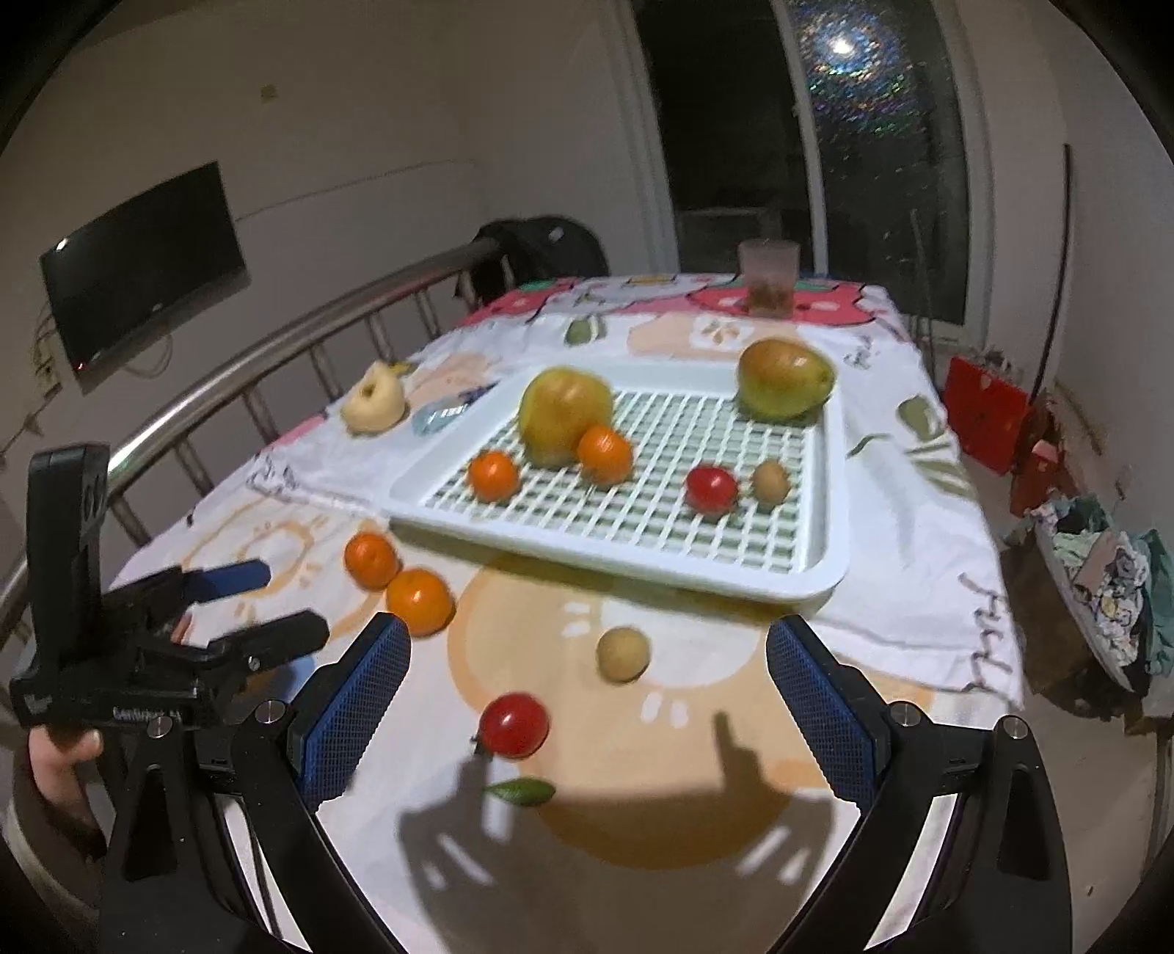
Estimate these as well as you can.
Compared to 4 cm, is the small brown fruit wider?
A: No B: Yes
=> A
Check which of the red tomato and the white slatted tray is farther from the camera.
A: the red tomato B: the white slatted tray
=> B
